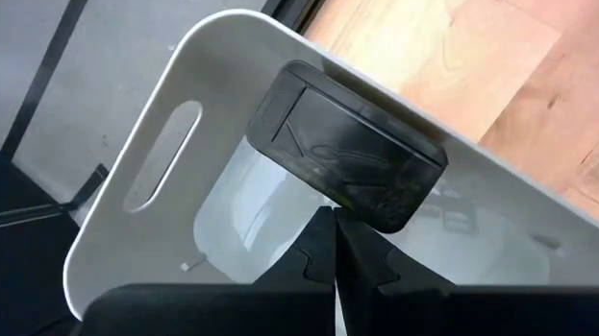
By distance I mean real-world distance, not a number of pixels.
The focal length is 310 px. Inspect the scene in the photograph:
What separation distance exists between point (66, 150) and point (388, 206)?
1502mm

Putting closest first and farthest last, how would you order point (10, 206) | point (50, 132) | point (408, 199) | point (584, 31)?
point (408, 199)
point (584, 31)
point (10, 206)
point (50, 132)

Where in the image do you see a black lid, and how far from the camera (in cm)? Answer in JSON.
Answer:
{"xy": [344, 149], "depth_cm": 8.8}

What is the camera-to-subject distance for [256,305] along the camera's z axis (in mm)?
34

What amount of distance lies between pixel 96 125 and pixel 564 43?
1398 mm

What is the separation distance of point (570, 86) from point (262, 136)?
0.16 metres

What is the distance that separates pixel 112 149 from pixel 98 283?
1.24 m

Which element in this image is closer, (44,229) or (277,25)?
(277,25)

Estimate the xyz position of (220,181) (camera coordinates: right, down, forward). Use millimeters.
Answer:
(-48, 8, 189)

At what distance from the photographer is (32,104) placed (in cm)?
127.8

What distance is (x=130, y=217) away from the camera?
13.5 cm

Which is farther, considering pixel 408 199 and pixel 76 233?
pixel 76 233

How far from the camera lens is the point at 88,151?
3.998 feet

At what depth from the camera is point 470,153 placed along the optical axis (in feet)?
0.29

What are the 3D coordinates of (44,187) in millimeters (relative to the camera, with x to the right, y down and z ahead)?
(-1045, 81, 1277)

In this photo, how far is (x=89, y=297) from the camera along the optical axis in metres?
0.13

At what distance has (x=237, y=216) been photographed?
188 mm

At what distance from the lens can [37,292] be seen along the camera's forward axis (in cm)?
92.9
